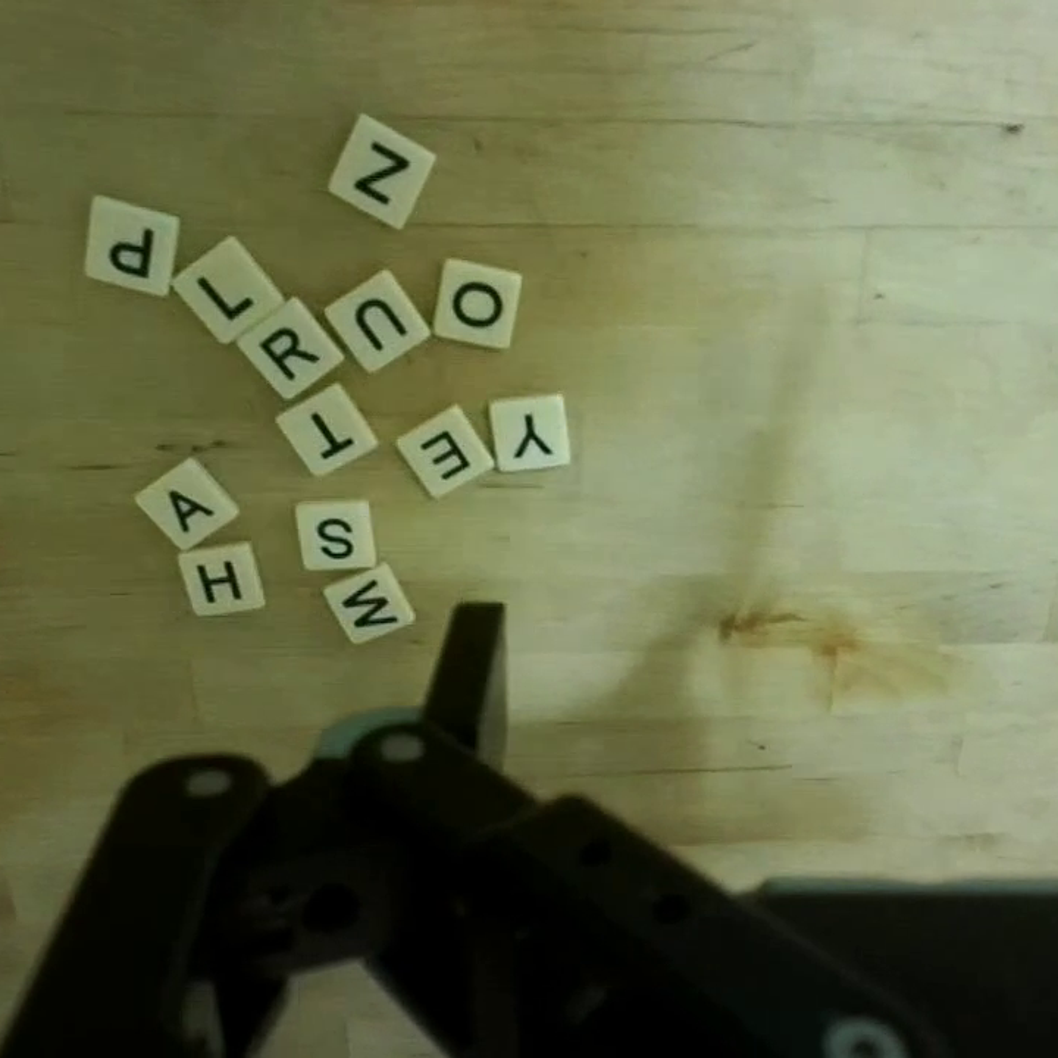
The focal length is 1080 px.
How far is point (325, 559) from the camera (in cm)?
28.2
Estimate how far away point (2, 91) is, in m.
0.235
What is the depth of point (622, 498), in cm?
28.5
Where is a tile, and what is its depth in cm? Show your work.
Position in the image: (132, 232)
Edge pixels: (86, 235), (173, 257)
Size in the image = sqrt((173 - 86)**2 + (257 - 235)**2) = 90 px
True size ~ 2.0 cm
Distance from the camera = focal length * true size / size in the image = 1080 * 2.0 / 90 = 24.0 cm
